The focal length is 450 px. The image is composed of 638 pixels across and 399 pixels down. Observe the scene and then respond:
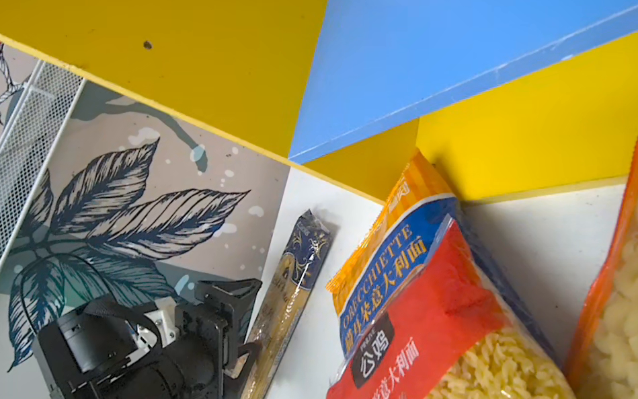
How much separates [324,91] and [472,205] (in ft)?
0.508

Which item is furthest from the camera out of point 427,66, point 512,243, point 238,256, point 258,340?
point 238,256

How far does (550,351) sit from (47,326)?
1.338 ft

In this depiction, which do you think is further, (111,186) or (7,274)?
(111,186)

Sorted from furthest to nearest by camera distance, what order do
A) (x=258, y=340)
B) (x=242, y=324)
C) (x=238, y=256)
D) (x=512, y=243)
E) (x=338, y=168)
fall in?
1. (x=238, y=256)
2. (x=242, y=324)
3. (x=258, y=340)
4. (x=338, y=168)
5. (x=512, y=243)

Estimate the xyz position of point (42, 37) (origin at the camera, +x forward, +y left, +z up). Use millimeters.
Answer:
(309, 179, 101)

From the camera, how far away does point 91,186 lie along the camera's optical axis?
0.688 metres

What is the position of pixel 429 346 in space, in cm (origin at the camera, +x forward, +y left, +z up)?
(27.1, -6.7, -8.1)

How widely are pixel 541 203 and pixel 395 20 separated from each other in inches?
6.45

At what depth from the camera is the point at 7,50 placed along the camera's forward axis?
65.3cm

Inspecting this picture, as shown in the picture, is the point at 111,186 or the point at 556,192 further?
the point at 111,186

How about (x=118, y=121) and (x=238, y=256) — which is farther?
(x=238, y=256)

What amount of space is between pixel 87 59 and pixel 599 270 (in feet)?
1.184

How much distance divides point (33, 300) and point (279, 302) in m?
0.332

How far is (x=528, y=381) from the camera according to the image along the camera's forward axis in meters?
0.230

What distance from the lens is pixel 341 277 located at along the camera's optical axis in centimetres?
48.0

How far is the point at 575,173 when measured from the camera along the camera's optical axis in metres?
0.292

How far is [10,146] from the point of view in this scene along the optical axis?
23.99 inches

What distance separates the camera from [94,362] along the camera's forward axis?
428 mm

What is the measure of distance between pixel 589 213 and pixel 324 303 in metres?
0.323

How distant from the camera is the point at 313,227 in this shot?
58.1 cm

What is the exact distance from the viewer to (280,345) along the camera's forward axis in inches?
22.46

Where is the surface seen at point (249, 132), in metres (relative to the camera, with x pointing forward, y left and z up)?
(0.372, 0.054, 0.052)
